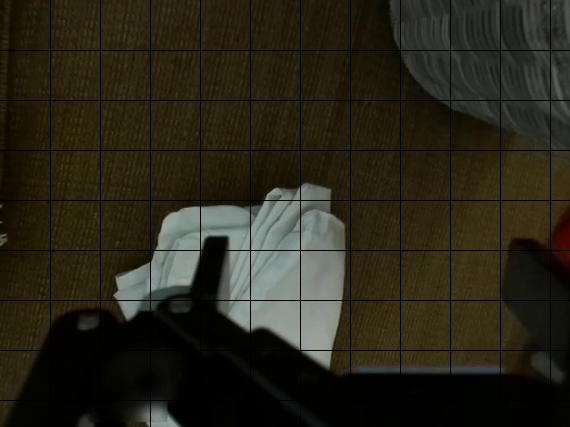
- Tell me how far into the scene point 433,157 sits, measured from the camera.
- Approx. 0.434 metres.
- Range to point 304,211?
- Approx. 0.367 metres.
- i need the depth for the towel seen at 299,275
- Approx. 0.370 metres.
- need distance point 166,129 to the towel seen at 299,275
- Approx. 0.149 metres.
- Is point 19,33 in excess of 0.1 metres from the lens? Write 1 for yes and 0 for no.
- 1
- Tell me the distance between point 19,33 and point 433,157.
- Approx. 0.335 metres.
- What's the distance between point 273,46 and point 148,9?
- Approx. 0.095 metres.
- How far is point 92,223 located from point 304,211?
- Approx. 0.163 metres.
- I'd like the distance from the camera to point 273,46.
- Approx. 0.386 metres.
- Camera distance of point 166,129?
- Approx. 0.383 metres.
